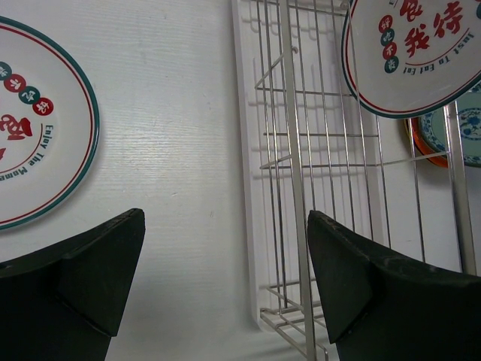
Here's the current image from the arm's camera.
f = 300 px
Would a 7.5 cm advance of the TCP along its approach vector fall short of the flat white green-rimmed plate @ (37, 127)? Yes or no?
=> Yes.
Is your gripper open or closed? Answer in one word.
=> Open
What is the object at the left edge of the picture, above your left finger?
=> It is a white plate with a green rim and red decorations.
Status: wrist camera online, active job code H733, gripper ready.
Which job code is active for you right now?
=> The active job code is H733.
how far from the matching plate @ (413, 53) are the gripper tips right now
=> 29 cm, roughly.
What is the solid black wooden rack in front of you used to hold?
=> The rack is not solid black wood; it is a white wire rack, and there is a plate at its upper right.
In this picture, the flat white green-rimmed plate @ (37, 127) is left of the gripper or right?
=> I'm going with left.
